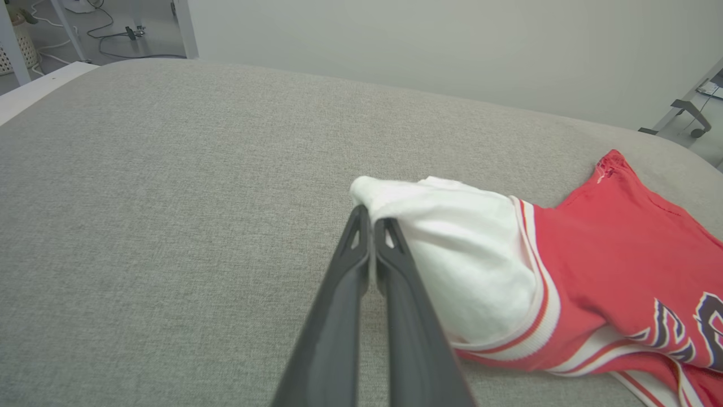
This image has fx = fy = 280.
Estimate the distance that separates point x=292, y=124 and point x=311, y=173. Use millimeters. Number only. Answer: 77
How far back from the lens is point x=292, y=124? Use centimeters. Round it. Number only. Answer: 29
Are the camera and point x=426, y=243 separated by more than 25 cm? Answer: no
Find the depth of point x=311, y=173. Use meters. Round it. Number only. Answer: 0.25
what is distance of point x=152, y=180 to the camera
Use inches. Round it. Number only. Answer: 9
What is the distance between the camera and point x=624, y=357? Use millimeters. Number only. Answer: 164
